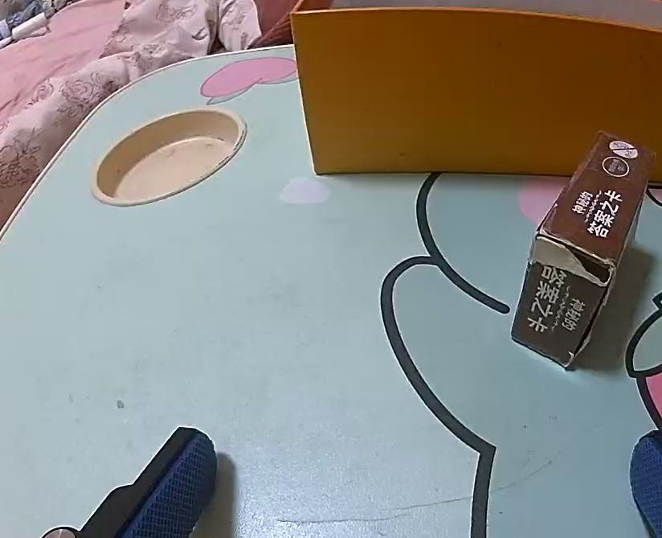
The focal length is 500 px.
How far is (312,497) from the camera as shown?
109 mm

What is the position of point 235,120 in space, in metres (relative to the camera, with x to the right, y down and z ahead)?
(-0.048, -0.072, 0.231)

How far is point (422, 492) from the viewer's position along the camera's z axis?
0.11 meters

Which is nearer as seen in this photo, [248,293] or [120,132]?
[248,293]

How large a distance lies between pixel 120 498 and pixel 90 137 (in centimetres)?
23.2

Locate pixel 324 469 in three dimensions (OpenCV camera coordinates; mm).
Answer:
(-3, 48, 114)

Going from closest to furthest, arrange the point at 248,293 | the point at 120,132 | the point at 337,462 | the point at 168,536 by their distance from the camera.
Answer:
the point at 168,536 < the point at 337,462 < the point at 248,293 < the point at 120,132

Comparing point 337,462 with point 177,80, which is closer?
point 337,462

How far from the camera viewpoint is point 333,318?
5.72 inches

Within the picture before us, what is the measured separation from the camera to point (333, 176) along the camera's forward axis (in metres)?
0.19

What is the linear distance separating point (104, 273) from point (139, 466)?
0.08m

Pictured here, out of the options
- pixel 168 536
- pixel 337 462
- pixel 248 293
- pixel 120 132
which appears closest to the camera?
pixel 168 536

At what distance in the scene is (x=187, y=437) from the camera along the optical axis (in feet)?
0.35

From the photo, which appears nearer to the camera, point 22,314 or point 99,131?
point 22,314

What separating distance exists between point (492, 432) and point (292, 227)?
99mm

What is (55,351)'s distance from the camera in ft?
0.50

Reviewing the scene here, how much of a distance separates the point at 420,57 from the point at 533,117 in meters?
0.05

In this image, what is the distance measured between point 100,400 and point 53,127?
11.43 inches

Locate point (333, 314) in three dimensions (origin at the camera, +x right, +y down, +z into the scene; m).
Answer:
(0.001, 0.013, 0.146)

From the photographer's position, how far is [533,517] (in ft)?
0.32

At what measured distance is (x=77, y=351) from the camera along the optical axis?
152 mm

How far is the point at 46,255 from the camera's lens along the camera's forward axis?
7.50 inches

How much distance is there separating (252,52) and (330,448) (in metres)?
0.26
